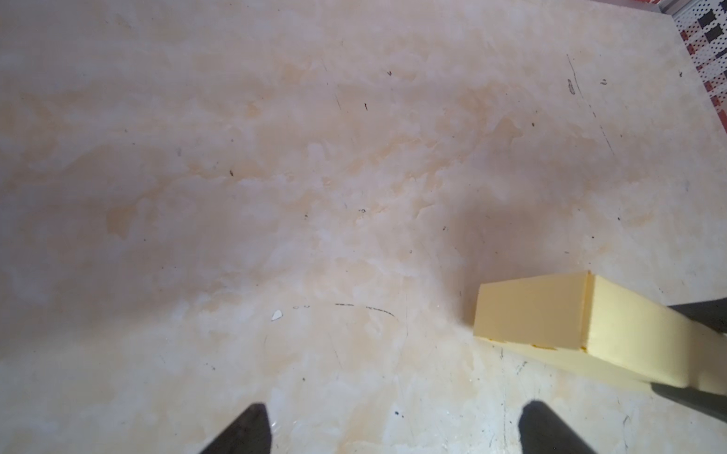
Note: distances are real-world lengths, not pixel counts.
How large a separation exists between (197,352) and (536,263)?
296 millimetres

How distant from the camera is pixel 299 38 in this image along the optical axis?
29.6 cm

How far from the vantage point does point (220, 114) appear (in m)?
0.256

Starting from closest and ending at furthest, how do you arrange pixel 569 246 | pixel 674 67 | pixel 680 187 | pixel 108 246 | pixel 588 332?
pixel 588 332 → pixel 108 246 → pixel 569 246 → pixel 680 187 → pixel 674 67

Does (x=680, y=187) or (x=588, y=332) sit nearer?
(x=588, y=332)

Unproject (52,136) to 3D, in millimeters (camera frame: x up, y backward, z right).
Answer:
(52, -222, -191)

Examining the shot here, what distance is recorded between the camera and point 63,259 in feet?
0.670

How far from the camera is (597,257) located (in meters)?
0.326

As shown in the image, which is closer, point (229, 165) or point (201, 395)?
point (201, 395)

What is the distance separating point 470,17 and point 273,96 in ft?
0.853

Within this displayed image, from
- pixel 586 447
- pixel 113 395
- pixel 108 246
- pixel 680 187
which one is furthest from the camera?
pixel 680 187

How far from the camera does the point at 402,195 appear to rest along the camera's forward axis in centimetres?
27.9

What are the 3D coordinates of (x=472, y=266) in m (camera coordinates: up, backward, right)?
(-0.034, -0.279, 0.101)

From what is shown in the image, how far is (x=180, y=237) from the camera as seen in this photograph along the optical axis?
224mm

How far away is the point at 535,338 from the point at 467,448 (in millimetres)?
116

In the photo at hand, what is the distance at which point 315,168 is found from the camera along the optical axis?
0.867 feet

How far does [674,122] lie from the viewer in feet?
1.485

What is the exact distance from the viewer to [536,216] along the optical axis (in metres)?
0.317

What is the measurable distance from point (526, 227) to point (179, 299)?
30.2cm

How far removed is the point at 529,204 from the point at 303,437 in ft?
0.935

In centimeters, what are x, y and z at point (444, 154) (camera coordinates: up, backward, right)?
(6.5, -30.5, 8.1)

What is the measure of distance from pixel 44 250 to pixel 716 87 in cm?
96.6
